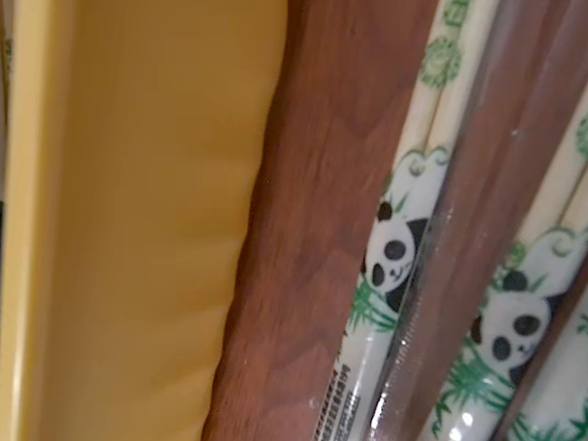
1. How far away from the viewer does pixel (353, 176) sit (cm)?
11.0 centimeters
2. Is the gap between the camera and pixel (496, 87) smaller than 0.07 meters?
No
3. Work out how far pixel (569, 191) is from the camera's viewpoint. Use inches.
3.5 inches
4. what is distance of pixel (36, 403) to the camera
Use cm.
8.1 centimeters
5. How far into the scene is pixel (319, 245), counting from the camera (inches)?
4.5 inches
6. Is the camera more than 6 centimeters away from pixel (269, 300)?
Yes
